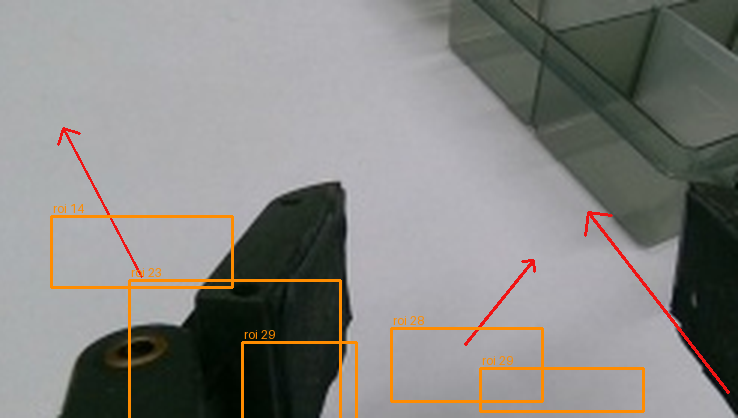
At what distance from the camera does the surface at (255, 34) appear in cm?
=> 27.8
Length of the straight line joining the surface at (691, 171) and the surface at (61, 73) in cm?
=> 22.3
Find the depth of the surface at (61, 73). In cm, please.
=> 26.0
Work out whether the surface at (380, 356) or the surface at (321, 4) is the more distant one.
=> surface at (321, 4)
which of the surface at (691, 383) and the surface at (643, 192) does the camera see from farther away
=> surface at (643, 192)
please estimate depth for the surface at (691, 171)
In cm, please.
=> 16.2
